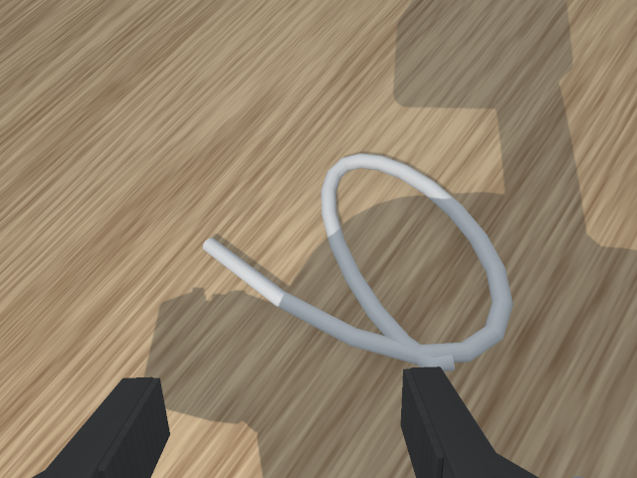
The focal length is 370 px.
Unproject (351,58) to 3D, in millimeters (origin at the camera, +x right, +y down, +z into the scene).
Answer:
(18, -99, 202)

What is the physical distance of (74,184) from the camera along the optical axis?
0.20 m

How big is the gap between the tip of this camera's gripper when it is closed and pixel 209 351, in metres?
0.06

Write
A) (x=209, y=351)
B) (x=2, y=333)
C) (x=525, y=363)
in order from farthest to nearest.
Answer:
(x=2, y=333), (x=209, y=351), (x=525, y=363)

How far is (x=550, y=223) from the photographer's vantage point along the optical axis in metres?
0.14

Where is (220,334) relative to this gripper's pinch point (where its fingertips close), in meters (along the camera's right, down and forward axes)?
(-0.030, -0.007, 0.046)

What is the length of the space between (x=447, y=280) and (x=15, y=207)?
227 mm

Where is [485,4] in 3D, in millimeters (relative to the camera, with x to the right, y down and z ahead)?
(90, -127, 200)

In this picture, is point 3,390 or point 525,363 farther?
point 3,390

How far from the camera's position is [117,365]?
0.496 feet

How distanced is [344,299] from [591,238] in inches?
3.67

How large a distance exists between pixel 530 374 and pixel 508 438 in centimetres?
2.1

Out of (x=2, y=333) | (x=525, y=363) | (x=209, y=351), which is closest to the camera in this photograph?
(x=525, y=363)

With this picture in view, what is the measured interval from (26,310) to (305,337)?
135mm

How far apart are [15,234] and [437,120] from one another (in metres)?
0.22

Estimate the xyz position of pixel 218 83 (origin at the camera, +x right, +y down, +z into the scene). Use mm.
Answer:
(-58, -91, 216)

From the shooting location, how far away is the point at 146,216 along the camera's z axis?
18.3cm

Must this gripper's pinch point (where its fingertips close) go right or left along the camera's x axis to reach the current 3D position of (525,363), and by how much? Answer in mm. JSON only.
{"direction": "right", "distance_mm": 78}

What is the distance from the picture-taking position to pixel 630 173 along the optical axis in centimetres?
14.3

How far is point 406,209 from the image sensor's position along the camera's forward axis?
0.16m

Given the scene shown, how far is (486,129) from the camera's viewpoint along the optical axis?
165 mm

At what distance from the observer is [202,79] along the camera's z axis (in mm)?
220

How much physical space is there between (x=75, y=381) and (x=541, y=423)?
0.567ft

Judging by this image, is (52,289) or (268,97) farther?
(268,97)

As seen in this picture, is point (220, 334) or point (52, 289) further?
point (52, 289)

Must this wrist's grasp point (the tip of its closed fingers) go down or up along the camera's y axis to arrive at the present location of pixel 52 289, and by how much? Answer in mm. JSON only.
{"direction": "up", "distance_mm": 21}

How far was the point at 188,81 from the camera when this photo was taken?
0.728 feet
